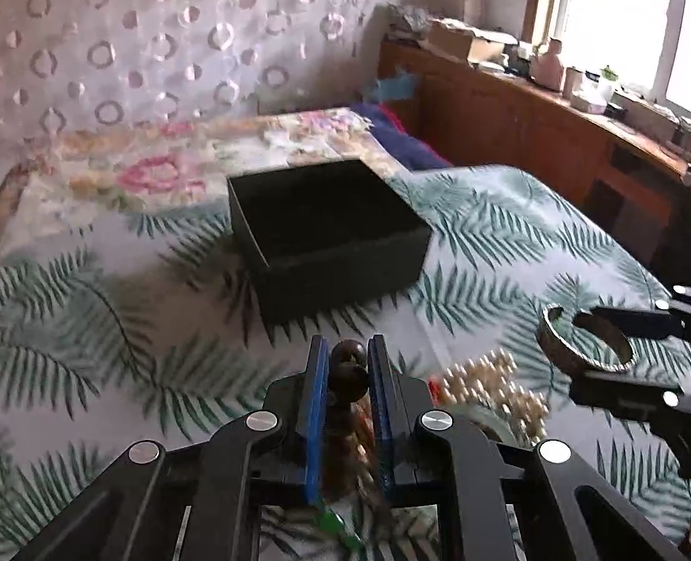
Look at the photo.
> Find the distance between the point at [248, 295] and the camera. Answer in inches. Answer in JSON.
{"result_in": 11.4}
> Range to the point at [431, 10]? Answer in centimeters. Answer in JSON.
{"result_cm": 187.5}
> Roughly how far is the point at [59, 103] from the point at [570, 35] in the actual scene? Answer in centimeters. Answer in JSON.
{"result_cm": 270.0}
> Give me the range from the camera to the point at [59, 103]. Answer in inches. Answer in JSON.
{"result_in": 55.1}
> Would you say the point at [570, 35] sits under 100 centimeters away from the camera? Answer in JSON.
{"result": false}
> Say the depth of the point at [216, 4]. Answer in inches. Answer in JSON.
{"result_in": 58.3}
